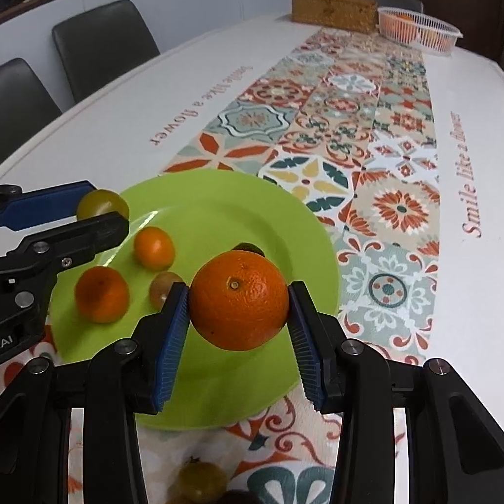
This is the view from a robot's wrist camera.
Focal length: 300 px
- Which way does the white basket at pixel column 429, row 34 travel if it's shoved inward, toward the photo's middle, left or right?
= left
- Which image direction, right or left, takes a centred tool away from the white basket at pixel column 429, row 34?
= left
